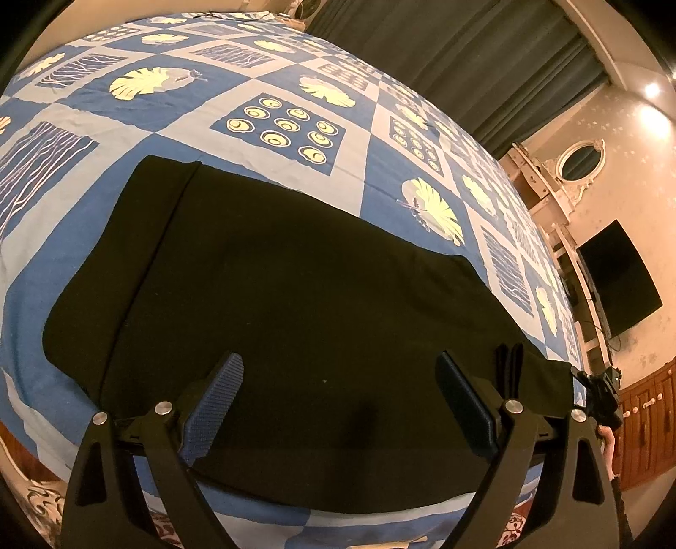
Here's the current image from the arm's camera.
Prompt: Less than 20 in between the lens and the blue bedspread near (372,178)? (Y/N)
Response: Y.

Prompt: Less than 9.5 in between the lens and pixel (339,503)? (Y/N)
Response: Y.

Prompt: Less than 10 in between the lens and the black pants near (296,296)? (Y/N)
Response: Y.

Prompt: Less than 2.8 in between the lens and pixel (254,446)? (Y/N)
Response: N.

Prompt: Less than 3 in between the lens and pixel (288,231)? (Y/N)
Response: N.

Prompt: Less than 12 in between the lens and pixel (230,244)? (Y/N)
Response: Y.

